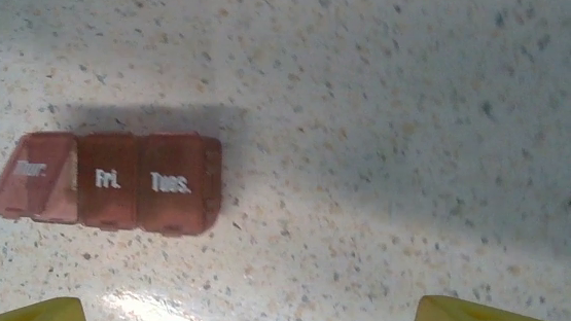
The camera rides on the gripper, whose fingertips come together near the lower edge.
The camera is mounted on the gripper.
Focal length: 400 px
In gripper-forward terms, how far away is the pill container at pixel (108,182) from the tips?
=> 74mm
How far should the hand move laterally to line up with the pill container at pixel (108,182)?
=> Left 56mm
